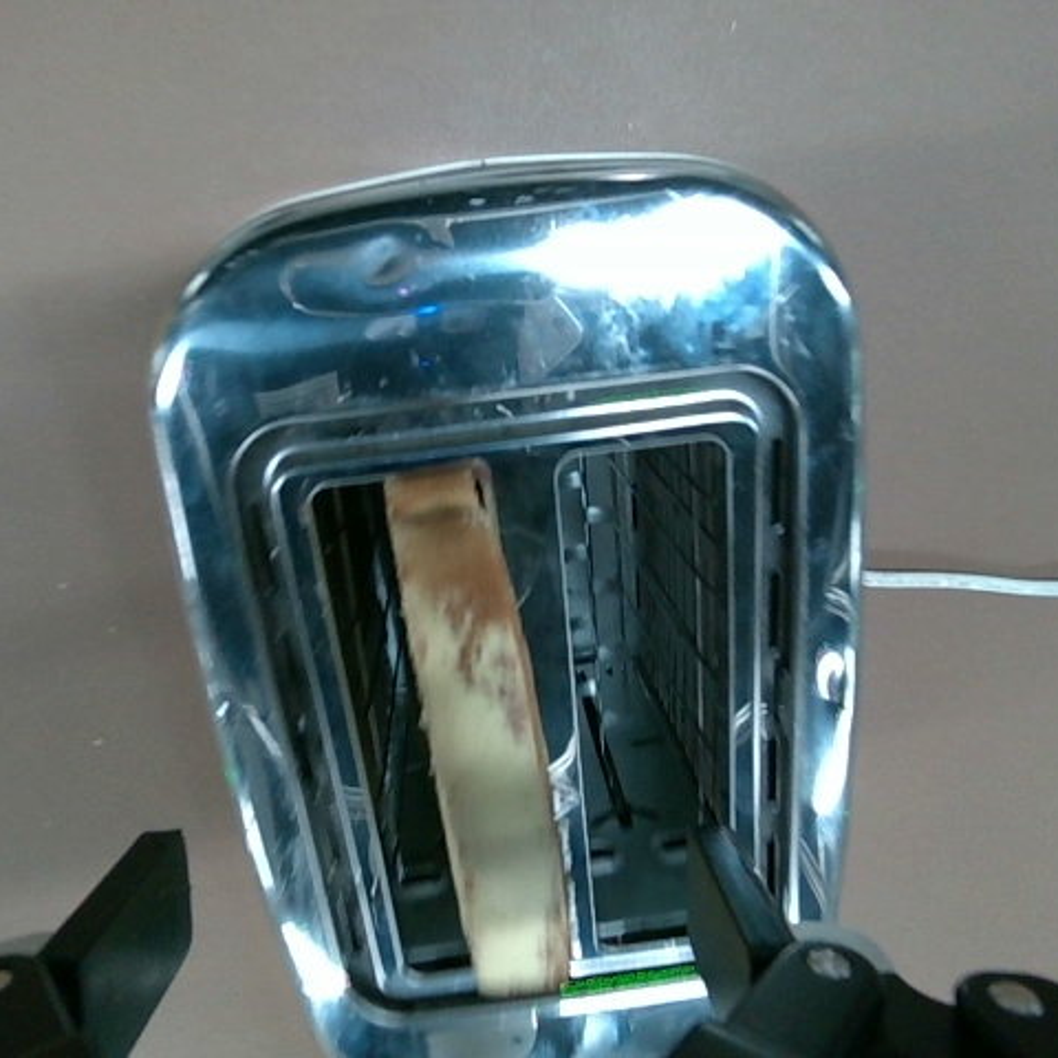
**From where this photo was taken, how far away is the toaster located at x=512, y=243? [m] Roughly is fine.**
0.16m

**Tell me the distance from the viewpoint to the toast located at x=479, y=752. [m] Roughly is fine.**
0.15m

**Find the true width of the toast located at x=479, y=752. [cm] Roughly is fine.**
2cm

